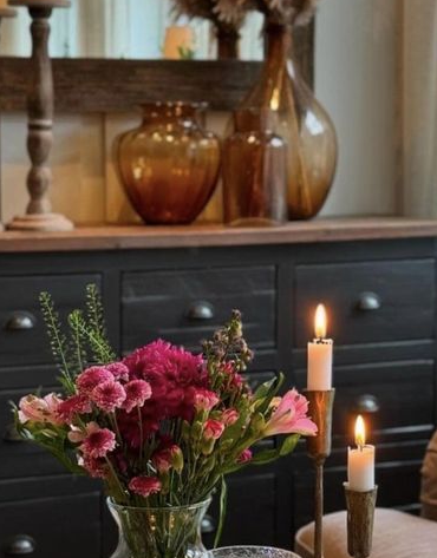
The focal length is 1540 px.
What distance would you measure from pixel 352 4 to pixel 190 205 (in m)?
0.83

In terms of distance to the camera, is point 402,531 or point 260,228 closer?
point 402,531

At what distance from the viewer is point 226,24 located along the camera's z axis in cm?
376

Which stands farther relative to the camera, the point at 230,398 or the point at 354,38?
the point at 354,38

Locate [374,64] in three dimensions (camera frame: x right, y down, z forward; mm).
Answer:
(411, -564, 4040)

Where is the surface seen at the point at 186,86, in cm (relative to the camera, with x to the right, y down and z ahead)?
(-8, -47, 376)

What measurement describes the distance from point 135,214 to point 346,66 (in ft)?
2.34

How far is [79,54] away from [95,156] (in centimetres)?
25

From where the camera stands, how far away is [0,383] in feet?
10.4

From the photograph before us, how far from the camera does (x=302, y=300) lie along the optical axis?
3.48 metres

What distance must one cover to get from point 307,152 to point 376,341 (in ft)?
1.55

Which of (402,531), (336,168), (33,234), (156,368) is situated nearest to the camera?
(156,368)

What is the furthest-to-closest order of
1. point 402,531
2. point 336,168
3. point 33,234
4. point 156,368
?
point 336,168 → point 33,234 → point 402,531 → point 156,368

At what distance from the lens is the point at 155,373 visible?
1.60 meters

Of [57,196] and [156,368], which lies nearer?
[156,368]

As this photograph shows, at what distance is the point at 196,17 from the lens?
369 centimetres

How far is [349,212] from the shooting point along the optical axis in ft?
13.2

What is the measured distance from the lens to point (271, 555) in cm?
160

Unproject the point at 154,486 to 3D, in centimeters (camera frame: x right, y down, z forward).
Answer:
(-7, 21, 158)

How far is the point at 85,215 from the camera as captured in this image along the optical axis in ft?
12.2

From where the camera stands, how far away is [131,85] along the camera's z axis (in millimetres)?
3690

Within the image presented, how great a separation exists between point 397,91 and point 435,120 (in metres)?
0.19

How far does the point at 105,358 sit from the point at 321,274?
1824mm
